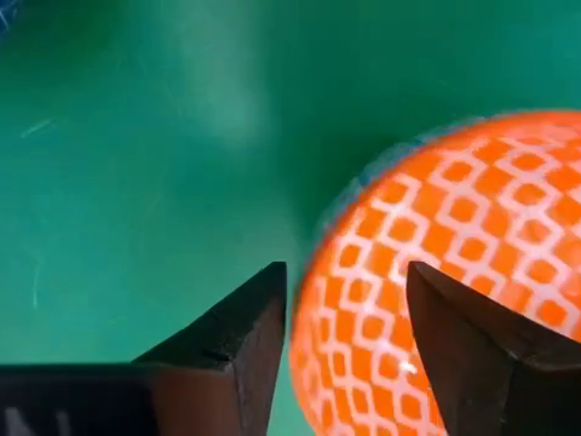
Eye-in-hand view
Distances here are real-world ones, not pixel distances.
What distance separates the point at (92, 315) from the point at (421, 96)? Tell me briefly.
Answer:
My estimate is 6.2 in.
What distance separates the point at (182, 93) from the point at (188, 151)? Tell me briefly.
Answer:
My estimate is 0.8 in.
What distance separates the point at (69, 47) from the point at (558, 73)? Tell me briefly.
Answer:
My estimate is 6.9 in.
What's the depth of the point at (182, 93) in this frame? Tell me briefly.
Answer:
Roughly 5.7 in.
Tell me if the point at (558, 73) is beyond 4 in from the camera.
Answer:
Yes
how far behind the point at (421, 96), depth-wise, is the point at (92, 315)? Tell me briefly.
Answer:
Around 1.1 in, I think.
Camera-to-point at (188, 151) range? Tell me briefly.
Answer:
5.9 in, roughly.
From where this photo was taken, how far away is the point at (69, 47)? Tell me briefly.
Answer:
Maybe 5.5 in.
